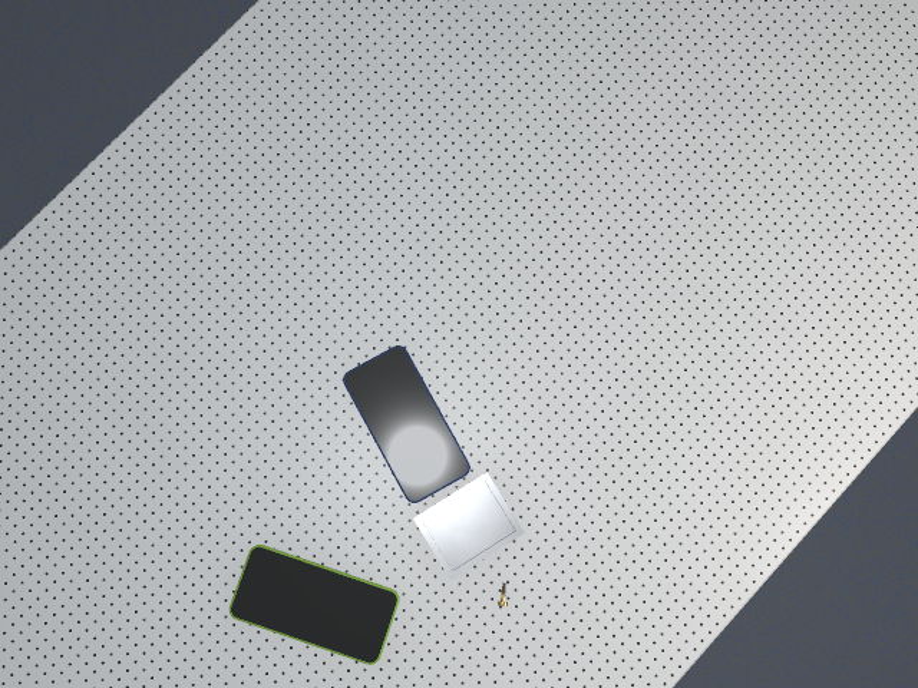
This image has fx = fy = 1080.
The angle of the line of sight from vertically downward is 8°.
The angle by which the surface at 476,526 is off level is 0°.
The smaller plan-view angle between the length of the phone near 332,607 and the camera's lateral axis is 19°.
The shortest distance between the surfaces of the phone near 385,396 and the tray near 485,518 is 7 mm.
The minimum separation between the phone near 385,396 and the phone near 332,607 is 82 mm.
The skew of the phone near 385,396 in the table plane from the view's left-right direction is 61°.
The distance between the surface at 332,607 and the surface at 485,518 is 166 mm.
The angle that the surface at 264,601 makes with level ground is 0°.
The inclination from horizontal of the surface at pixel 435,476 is 0°.
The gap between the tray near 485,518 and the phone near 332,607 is 49 mm.
